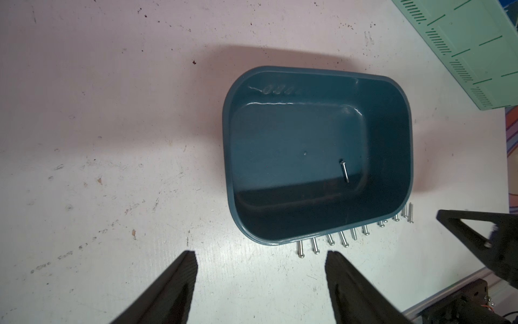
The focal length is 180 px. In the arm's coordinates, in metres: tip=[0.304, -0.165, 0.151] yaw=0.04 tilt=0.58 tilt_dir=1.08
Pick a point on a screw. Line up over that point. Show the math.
Screw: at (344, 241)
Spot straight below the gripper: (233, 221)
Offset right in the picture ≈ 0.183 m
Offset up in the picture ≈ -0.062 m
Picture right, in the arm's axes = (cos(yaw), sin(yaw)) = (cos(0.04), sin(0.04)) = (0.999, 0.040)
Picture up, in the arm's axes = (-sin(yaw), cos(yaw)) = (-0.040, 0.999)
Move = offset right · picture right + offset up · picture up = 0.183 · (0.999, 0.040) + (-0.062) · (-0.040, 0.999) = (0.185, -0.055) m
New position = tip + move = (0.304, -0.165) + (0.185, -0.055) = (0.489, -0.220) m
Distance to move = √(0.185² + (-0.055)²) = 0.193 m
Lined up to begin with (within 0.02 m)? 0.193 ≥ 0.02, so no
